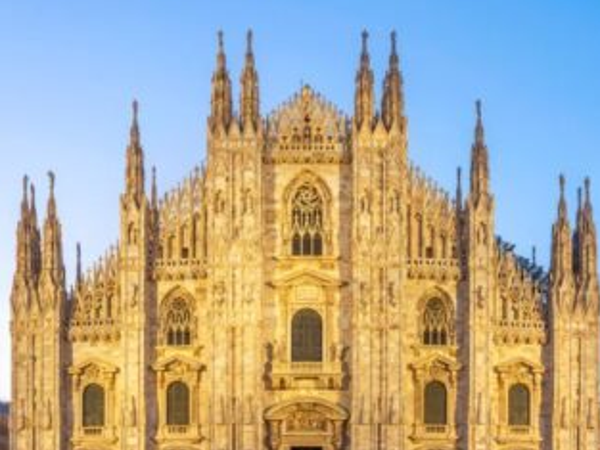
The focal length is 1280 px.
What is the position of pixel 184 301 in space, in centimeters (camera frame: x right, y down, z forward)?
(-611, 409, 6779)

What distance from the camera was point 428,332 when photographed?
67.9 metres

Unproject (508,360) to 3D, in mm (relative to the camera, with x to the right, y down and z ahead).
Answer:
(11080, 7220, 67335)

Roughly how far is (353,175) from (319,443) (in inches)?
558

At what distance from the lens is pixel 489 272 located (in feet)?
222

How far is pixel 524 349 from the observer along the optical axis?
6761 centimetres

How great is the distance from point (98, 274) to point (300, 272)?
11.0 meters

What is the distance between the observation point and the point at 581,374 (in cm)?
6709

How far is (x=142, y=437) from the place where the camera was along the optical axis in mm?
65600

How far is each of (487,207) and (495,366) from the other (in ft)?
27.7

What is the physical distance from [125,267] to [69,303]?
3993 mm

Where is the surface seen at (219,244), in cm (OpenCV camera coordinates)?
(-418, 101, 6644)

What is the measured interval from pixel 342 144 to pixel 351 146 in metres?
0.77

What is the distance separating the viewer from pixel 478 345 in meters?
66.5

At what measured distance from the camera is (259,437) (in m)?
65.0

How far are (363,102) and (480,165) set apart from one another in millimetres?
7080

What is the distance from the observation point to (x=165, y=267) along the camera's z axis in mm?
67830

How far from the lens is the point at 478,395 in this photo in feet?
217
